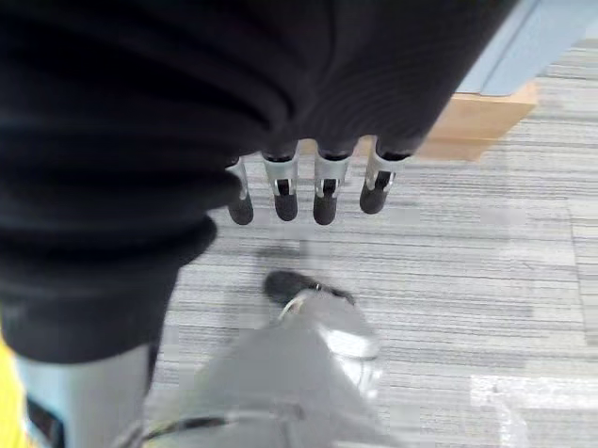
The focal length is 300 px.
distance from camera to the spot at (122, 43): 44 millimeters
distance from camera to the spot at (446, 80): 73 millimeters
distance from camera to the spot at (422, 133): 103 millimeters
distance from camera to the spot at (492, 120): 528 millimeters
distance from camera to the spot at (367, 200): 230 millimeters
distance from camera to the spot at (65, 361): 59 millimeters
